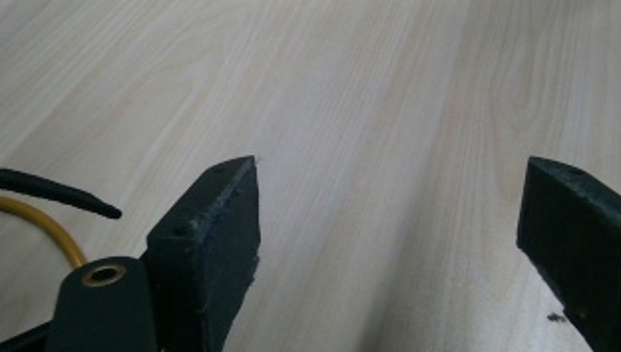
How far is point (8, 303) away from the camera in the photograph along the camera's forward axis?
0.575ft

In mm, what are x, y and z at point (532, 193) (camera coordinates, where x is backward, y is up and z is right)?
(-99, -4, 53)

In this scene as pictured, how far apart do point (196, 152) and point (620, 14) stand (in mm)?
244

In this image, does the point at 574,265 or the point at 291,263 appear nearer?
the point at 574,265

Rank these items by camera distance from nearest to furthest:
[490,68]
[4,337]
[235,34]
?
[4,337] < [490,68] < [235,34]

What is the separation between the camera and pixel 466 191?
0.586 ft

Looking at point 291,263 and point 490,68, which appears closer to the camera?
point 291,263

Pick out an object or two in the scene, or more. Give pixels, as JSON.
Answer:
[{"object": "yellow cable", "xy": [22, 207]}]

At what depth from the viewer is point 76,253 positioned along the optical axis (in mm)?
180

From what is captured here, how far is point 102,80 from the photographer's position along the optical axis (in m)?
0.235

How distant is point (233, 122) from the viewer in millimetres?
211

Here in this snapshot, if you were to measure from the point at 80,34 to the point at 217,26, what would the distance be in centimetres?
7.9

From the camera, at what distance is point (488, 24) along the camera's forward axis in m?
0.231

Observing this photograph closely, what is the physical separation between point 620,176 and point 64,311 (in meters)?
0.203

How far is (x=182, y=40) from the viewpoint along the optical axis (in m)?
0.245

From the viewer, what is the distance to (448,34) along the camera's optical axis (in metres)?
0.229

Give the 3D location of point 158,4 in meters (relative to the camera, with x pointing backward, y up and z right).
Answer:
(-0.265, 0.103, -0.091)

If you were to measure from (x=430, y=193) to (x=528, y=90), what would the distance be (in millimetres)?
80
